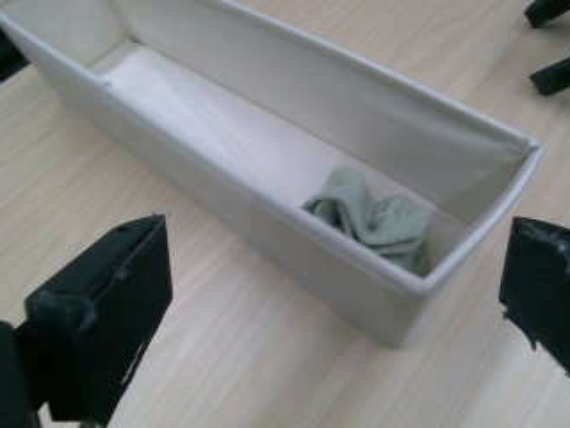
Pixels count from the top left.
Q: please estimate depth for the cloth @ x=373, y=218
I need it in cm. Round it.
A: around 23 cm
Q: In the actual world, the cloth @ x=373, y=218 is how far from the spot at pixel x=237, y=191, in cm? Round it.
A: around 8 cm
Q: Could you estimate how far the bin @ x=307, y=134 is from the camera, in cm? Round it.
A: around 33 cm
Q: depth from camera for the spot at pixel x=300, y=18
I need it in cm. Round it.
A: around 42 cm
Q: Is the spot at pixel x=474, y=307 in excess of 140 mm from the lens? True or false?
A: true
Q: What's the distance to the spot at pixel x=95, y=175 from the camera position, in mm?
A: around 346 mm
